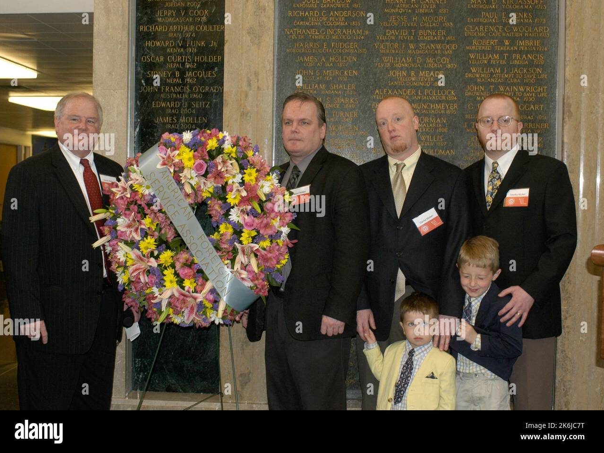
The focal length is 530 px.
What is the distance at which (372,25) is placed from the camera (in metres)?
3.92

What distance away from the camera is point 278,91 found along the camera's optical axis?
399 cm

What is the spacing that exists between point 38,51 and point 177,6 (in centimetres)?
650

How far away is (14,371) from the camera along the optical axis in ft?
17.3

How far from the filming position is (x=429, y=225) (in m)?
2.87

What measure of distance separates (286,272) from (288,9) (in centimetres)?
219

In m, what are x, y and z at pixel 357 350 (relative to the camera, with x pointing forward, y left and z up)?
(3.04, -0.32, -0.71)

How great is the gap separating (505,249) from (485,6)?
6.51ft

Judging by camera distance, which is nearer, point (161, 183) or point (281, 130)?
point (161, 183)

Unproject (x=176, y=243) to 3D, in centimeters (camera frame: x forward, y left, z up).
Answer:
(259, 61, -8)

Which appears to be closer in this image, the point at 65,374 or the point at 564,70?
the point at 65,374

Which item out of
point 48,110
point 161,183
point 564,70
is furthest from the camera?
point 48,110

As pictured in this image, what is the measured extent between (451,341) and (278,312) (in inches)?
36.1

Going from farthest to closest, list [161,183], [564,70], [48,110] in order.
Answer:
[48,110]
[564,70]
[161,183]

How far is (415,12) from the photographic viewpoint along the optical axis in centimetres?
391

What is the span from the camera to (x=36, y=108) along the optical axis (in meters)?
15.1

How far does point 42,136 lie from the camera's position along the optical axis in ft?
68.6

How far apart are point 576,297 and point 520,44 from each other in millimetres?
1858

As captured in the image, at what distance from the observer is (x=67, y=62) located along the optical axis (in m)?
9.99

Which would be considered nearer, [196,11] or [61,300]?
[61,300]

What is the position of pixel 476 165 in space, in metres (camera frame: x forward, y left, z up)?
(3.17, -1.04, 0.37)

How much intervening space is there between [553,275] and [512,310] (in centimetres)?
30

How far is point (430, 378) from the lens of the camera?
2.55 metres
